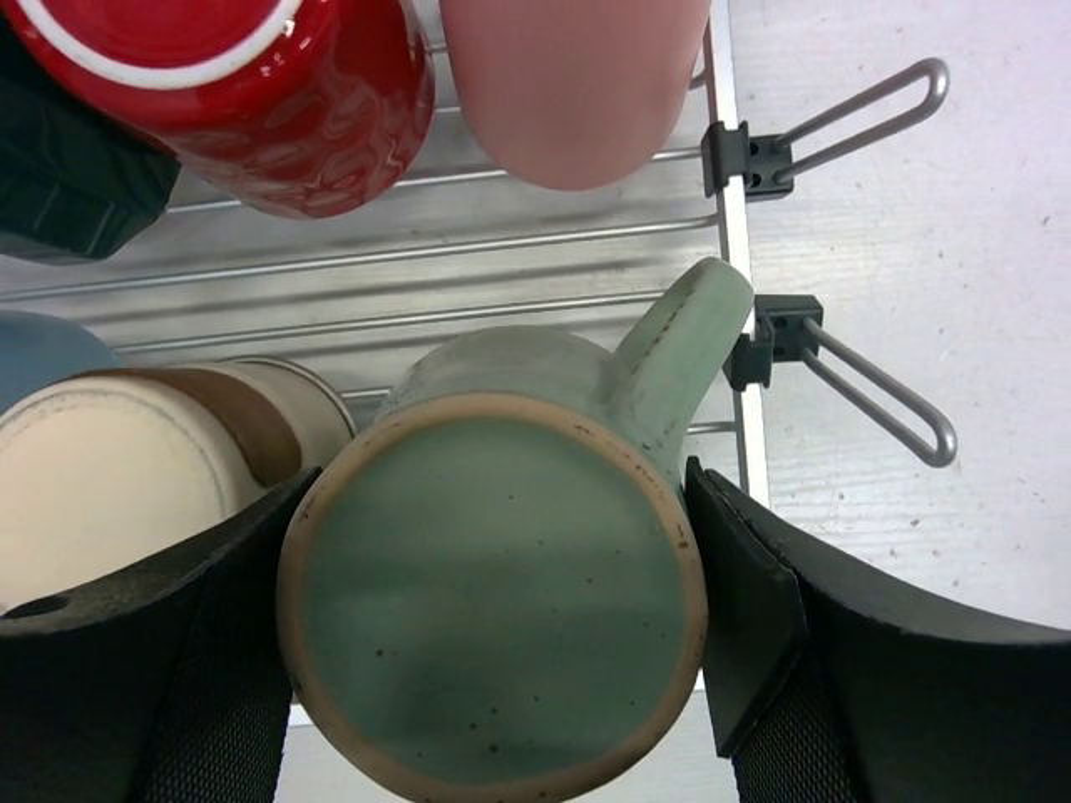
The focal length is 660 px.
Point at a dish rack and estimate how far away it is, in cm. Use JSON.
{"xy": [466, 250], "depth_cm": 26.7}
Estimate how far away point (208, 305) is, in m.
0.272
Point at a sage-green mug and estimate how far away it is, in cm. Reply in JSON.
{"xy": [492, 598], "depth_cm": 10.7}
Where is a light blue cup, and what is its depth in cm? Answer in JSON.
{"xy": [46, 350], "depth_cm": 19.6}
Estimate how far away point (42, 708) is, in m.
0.066
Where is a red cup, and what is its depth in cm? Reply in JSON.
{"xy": [295, 101], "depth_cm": 14.8}
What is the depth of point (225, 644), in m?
0.101
